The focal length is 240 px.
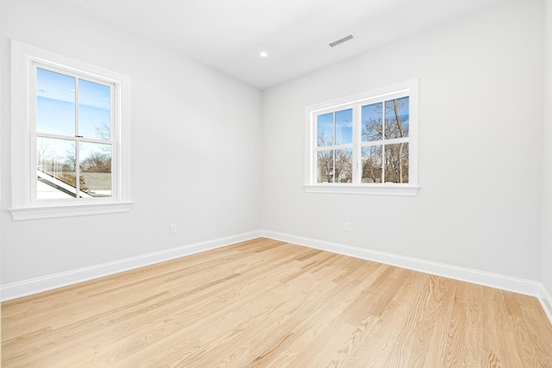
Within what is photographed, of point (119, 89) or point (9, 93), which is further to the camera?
point (119, 89)

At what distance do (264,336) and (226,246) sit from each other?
7.87 ft

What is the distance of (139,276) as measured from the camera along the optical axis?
265cm

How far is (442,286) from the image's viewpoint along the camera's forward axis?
2.42 metres

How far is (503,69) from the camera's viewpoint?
2.38m

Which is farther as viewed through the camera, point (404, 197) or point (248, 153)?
point (248, 153)

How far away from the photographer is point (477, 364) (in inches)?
55.0

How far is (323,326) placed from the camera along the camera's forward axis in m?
1.75

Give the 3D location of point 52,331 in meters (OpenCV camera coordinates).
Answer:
(-1.57, 1.03, 1.67)

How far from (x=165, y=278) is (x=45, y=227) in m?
1.23

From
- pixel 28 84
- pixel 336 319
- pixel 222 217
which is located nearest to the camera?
pixel 336 319

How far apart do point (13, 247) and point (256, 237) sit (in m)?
3.10

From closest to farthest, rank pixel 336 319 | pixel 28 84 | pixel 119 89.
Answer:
1. pixel 336 319
2. pixel 28 84
3. pixel 119 89

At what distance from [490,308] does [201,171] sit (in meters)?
3.59

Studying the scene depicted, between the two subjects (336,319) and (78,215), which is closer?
(336,319)

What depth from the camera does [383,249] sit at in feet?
10.3

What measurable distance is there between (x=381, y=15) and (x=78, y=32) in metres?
3.21

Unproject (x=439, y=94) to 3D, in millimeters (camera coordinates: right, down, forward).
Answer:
(1866, -1024, 2730)

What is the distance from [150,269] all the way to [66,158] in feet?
4.97

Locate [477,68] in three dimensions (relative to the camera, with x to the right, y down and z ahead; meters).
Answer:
(2.11, -1.21, 2.51)

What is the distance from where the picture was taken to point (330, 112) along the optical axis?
384cm

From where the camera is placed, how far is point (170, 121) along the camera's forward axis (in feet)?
10.7

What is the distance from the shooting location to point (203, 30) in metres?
2.86
